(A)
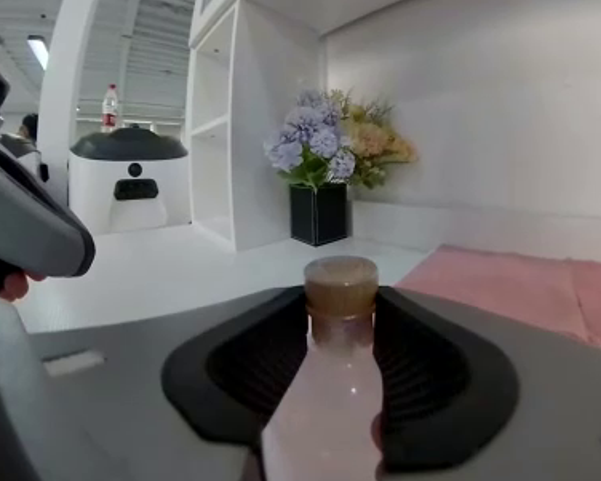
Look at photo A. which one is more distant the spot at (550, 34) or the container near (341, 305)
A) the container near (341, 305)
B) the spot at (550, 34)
B) the spot at (550, 34)
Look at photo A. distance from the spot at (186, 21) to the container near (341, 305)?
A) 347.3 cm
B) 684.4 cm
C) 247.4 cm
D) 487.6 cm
A) 347.3 cm
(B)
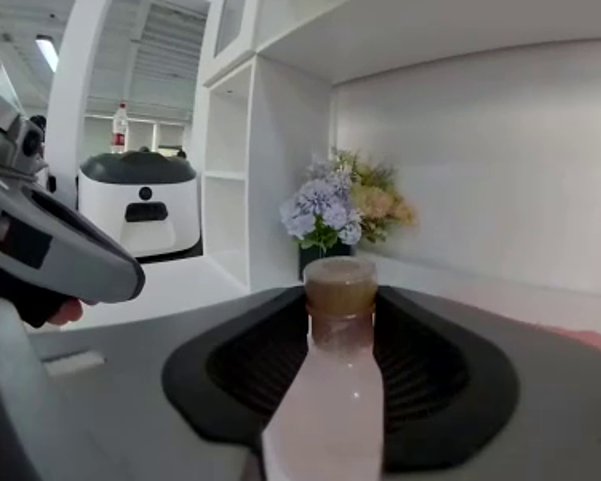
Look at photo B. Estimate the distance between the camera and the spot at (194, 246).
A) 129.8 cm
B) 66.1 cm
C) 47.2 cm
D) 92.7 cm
A) 129.8 cm
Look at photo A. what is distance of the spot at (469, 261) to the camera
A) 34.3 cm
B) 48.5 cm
A) 34.3 cm
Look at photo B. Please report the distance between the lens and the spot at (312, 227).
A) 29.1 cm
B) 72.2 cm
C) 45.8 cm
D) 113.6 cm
C) 45.8 cm
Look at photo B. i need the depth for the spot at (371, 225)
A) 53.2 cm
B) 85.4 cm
A) 53.2 cm
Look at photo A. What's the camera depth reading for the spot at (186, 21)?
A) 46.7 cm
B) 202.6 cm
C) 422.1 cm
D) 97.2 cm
B) 202.6 cm
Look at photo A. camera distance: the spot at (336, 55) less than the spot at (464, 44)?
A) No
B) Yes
A) No
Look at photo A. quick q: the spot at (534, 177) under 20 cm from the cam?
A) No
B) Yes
A) No
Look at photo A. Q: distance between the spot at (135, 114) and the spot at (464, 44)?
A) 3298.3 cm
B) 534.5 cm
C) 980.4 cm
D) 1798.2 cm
B) 534.5 cm
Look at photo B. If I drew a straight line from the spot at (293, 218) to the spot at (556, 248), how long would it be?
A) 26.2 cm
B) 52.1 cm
B) 52.1 cm
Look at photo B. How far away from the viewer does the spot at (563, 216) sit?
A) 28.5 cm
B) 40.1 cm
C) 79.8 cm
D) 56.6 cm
A) 28.5 cm
